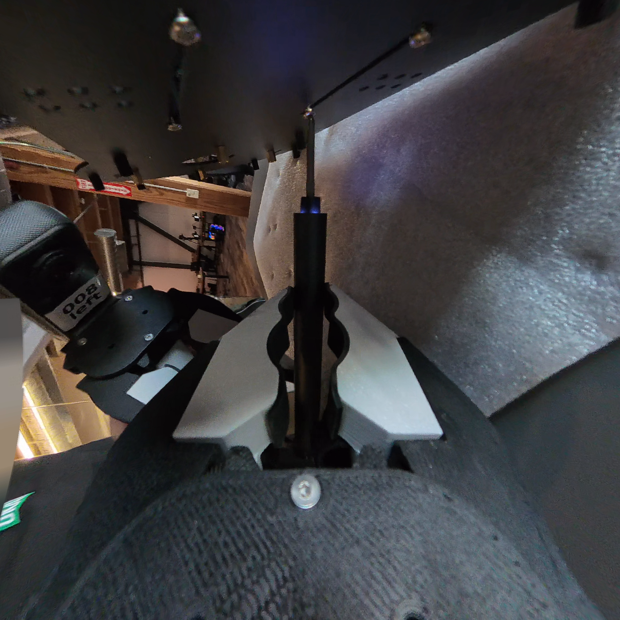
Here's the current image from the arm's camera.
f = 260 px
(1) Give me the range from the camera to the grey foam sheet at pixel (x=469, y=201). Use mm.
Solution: 86
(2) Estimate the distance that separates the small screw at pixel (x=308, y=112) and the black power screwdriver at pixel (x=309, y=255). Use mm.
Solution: 58
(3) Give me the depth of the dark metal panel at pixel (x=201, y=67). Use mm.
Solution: 59
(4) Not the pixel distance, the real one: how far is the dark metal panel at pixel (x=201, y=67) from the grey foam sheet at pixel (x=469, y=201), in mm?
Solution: 84
